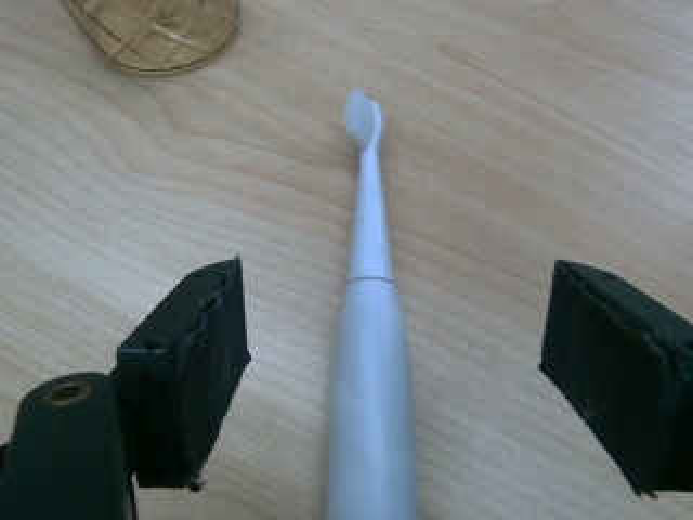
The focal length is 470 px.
**Question:** which one closer to camera, pixel x=61, y=224 or the toothbrush seen at x=369, y=326?
**Answer:** the toothbrush seen at x=369, y=326

**Question:** Note to self: check how much farther pixel x=620, y=250 is from the camera than pixel x=691, y=393.
**Answer:** around 11.7 cm

**Question:** Kindly provide the distance between the toothbrush seen at x=369, y=326 and pixel x=561, y=159.
**Answer:** around 12.0 cm

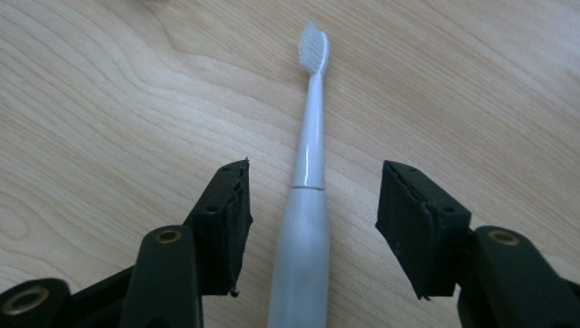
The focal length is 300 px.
**Question:** which one closer to camera, pixel x=437, y=171 or pixel x=435, y=271?
**Answer:** pixel x=435, y=271

**Question:** Note to self: check how much farther pixel x=337, y=118 is from the camera than the toothbrush seen at x=305, y=205.
**Answer:** around 2.6 cm

**Question:** Kindly provide the distance between the toothbrush seen at x=305, y=205 and pixel x=337, y=118.
**Answer:** around 5.3 cm

